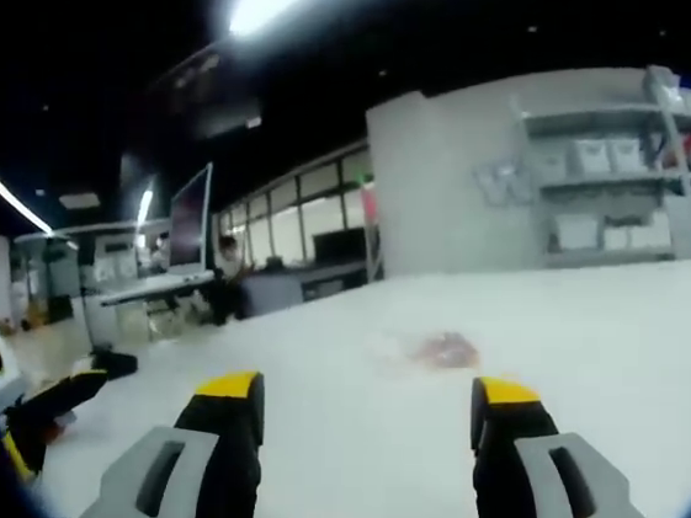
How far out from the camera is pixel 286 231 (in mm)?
4665

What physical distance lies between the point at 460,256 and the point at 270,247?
11.843 feet

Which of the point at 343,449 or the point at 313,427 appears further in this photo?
the point at 313,427

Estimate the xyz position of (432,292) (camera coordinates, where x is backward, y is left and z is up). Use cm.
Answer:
(-75.5, -26.4, -10.2)

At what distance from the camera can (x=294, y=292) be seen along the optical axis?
2.169m

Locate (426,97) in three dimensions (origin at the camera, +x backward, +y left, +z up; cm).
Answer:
(-249.8, -91.6, 188.1)

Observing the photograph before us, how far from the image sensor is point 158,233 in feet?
12.591

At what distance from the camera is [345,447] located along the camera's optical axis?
16.8cm

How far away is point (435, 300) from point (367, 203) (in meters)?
2.270

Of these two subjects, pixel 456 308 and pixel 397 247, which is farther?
pixel 397 247

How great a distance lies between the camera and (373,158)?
286.5 cm

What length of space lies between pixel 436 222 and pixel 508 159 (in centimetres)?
103.5

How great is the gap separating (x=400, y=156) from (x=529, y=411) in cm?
294.8

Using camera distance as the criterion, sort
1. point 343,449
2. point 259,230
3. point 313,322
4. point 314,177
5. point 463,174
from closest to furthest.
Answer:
1. point 343,449
2. point 313,322
3. point 463,174
4. point 314,177
5. point 259,230

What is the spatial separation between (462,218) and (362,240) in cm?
115.6

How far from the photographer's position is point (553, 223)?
5.506 ft

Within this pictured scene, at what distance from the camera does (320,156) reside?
3.904 m

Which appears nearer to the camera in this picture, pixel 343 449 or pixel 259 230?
pixel 343 449

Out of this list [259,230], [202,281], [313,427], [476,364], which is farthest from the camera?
[259,230]

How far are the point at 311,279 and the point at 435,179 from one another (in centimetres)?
163.7

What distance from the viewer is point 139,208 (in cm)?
346.7

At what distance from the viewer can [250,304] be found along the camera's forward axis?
8.154 feet

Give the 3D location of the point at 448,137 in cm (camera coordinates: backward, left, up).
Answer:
(-242.5, -109.7, 131.9)
